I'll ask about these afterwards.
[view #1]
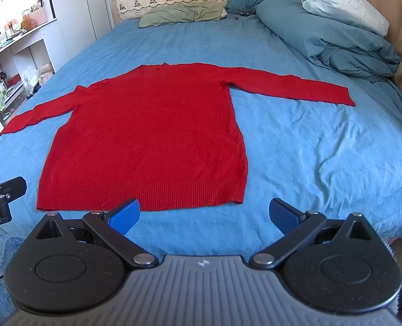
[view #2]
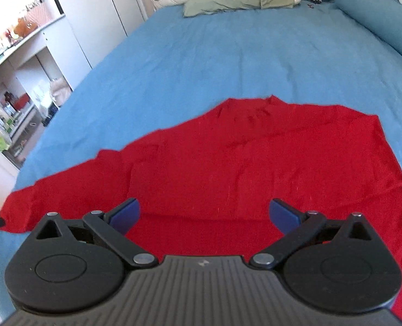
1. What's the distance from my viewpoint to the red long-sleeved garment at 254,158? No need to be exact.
About 0.27 m.
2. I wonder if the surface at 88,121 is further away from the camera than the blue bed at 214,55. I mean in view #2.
Nope.
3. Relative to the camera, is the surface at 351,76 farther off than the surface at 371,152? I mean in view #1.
Yep.
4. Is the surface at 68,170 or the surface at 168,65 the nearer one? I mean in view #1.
The surface at 68,170.
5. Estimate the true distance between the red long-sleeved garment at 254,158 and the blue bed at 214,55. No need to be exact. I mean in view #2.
About 0.42 m.
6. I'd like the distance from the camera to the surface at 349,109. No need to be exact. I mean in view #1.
About 0.47 m.
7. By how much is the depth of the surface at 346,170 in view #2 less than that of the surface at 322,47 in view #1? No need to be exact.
0.36 m.
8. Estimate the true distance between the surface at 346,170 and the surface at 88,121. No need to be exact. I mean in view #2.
About 0.51 m.
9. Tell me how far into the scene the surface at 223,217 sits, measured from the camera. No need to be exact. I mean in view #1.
About 0.30 m.
